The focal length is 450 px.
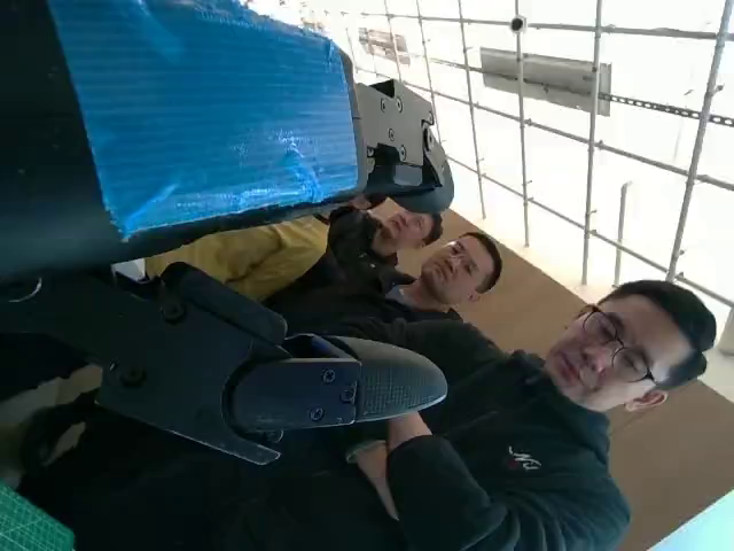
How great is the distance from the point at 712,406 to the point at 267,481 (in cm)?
157.7

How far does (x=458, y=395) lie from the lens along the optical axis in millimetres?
736

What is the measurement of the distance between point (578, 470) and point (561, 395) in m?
0.116

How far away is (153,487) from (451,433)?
0.464 meters

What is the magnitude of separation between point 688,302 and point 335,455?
1.888 feet

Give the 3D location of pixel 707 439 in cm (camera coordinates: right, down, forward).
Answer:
(108.8, 51.1, 141.8)

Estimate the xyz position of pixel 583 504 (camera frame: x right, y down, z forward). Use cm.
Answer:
(28.6, 29.7, 58.6)

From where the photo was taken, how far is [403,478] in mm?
526

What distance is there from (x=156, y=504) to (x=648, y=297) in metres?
0.812

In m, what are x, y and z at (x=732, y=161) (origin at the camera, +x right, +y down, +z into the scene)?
(1.841, -0.588, 2.236)

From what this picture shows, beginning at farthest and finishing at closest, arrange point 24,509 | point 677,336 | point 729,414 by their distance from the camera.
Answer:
point 729,414 > point 677,336 > point 24,509

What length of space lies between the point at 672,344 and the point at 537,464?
270 millimetres

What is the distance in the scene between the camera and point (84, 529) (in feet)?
2.230

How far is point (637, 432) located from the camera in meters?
1.488

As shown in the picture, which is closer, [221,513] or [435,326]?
[221,513]

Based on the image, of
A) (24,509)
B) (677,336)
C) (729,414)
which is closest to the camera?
(24,509)

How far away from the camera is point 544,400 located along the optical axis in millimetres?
703

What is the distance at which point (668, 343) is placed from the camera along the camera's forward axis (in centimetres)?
65.8

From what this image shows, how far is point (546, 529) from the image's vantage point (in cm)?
53.4

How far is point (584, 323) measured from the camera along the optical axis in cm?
71.4

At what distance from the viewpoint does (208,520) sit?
618 millimetres

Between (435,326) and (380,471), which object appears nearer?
(380,471)

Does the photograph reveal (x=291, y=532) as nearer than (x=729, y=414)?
Yes
